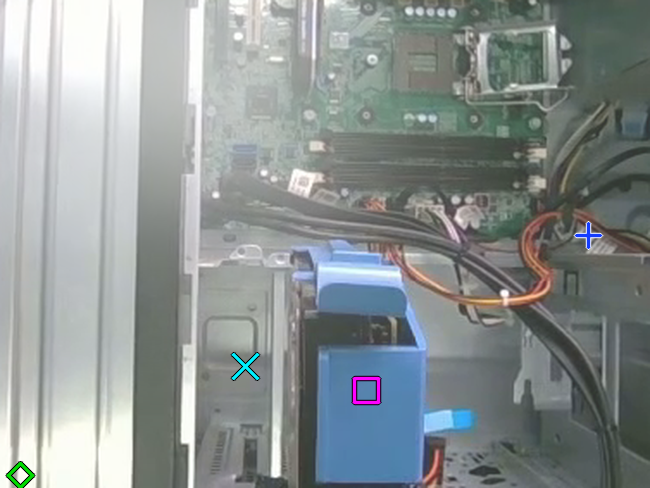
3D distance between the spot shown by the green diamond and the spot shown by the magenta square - 41.8 cm
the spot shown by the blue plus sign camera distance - 45.6 cm
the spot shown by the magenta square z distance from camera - 12.2 cm
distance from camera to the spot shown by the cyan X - 46.9 cm
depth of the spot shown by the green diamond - 45.6 cm
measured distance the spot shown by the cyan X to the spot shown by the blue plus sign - 24.7 cm
